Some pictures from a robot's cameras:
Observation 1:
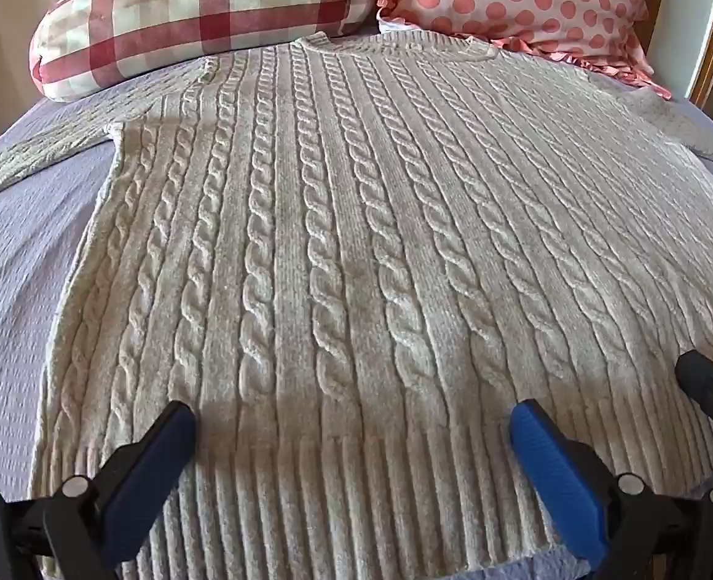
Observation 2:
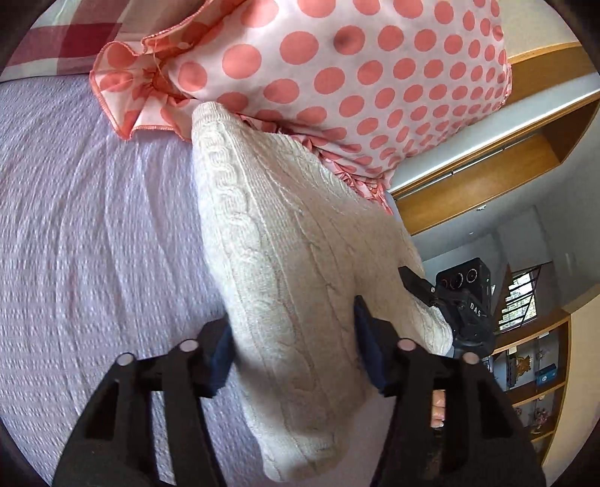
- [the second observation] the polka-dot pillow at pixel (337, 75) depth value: 16.1 cm
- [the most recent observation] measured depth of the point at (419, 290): 19.8 cm
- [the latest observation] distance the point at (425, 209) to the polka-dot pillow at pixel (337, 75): 167.5 cm
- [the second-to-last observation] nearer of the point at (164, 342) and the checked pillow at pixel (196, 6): the point at (164, 342)
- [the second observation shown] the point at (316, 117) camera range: 20.5 cm
